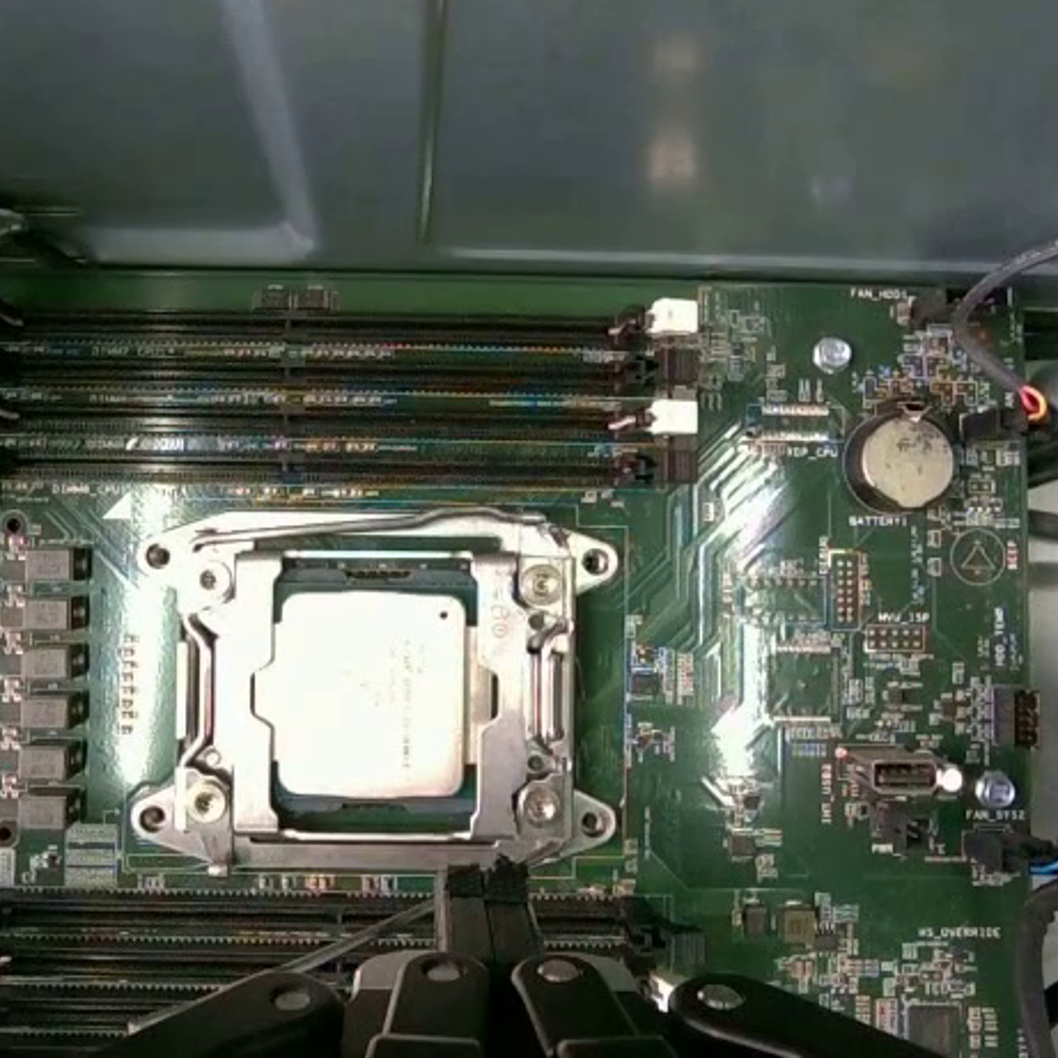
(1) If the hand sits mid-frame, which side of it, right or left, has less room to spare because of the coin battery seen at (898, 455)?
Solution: right
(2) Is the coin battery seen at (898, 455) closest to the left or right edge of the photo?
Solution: right
